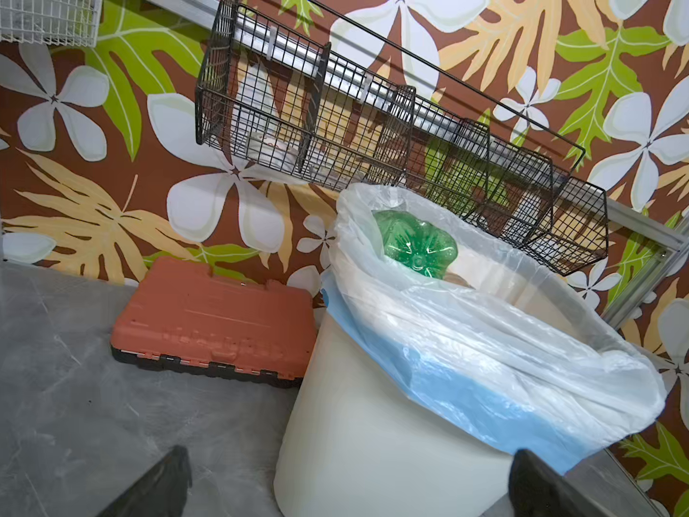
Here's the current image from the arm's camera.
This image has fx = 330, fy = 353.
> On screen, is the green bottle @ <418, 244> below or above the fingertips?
above
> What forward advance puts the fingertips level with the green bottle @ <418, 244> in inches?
around 5.5 in
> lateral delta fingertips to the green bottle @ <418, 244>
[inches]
right by 1.9 in
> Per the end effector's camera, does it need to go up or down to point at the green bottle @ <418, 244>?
up
